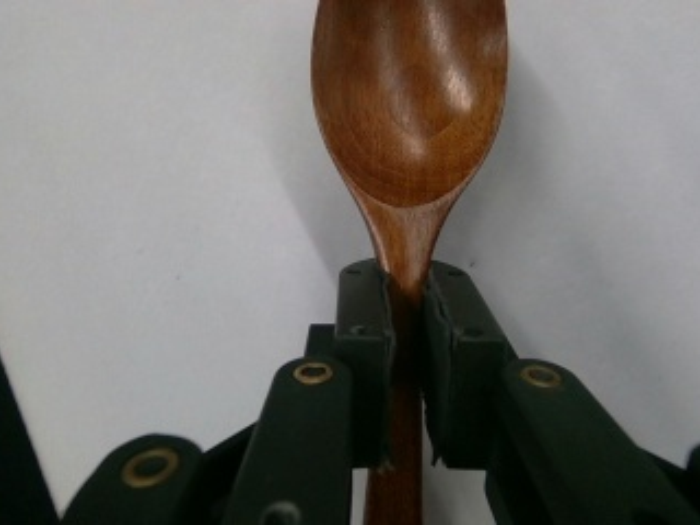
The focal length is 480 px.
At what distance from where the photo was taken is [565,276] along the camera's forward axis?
11.9 centimetres

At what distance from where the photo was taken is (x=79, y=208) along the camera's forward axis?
13.5 centimetres

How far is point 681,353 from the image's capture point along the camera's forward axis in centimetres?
11.3

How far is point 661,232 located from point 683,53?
0.169 feet

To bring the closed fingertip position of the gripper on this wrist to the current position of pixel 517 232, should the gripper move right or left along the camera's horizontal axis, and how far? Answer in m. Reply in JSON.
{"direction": "right", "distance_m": 0.034}

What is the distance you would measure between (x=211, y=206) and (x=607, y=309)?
10.6 centimetres

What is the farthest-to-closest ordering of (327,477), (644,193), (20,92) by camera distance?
(20,92)
(644,193)
(327,477)

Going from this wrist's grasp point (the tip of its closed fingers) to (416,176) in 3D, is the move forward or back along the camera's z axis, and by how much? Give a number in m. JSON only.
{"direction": "back", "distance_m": 0.025}

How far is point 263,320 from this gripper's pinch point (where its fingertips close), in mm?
35

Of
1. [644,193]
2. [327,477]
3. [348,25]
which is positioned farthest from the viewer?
[644,193]

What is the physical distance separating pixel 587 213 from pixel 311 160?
0.242 feet

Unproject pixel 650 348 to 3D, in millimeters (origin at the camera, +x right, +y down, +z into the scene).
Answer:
(73, 21, 114)

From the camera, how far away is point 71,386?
125 mm

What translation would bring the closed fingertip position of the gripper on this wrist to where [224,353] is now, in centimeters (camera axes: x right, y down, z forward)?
(-4.2, 1.7, 1.1)

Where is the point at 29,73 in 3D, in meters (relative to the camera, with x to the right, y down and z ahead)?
(-0.099, -0.058, 0.146)

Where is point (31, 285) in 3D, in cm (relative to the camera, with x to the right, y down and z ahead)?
(-8.8, 0.6, 13.2)

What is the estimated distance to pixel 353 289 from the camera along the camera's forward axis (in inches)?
3.47

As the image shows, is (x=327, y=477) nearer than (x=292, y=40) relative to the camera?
Yes

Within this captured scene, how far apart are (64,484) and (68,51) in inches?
4.92

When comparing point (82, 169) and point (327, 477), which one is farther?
point (82, 169)

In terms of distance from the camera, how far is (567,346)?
4.56 inches

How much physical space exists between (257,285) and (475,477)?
0.069 m

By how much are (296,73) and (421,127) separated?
67 mm

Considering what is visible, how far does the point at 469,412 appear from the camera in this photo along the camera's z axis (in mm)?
70

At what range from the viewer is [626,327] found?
0.116 meters

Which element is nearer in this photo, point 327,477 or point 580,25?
point 327,477

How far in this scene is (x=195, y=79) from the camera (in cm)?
14.0
